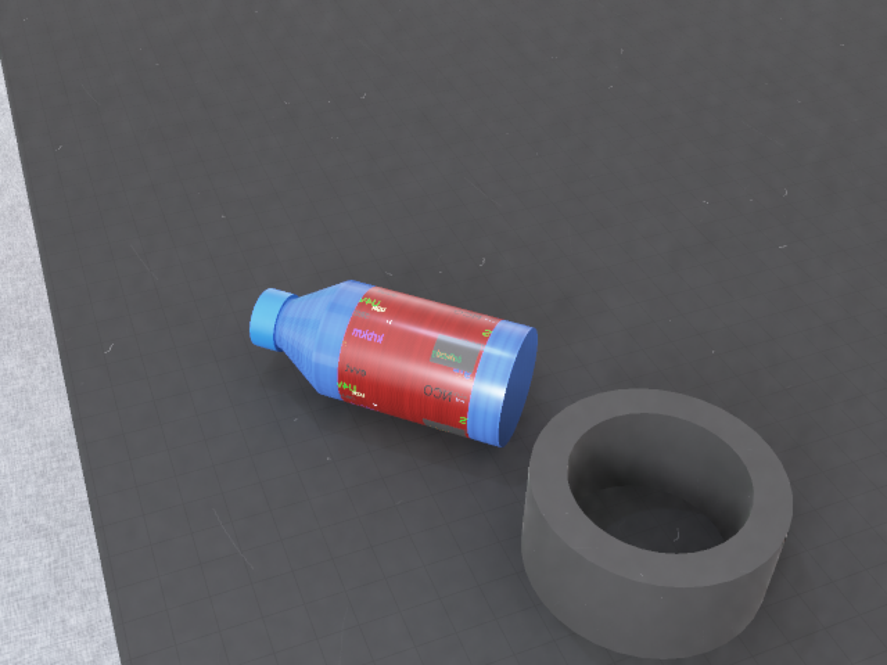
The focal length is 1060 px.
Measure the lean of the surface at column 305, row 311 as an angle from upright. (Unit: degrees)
51
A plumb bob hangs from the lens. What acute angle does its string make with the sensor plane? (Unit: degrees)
41
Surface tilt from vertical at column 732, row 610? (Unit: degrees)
0
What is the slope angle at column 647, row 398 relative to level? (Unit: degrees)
0
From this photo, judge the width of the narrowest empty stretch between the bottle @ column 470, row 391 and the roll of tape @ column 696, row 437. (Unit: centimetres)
2.4
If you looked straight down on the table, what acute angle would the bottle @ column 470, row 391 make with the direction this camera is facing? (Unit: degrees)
70
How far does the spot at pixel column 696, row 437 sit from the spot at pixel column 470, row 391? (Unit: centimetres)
10.1
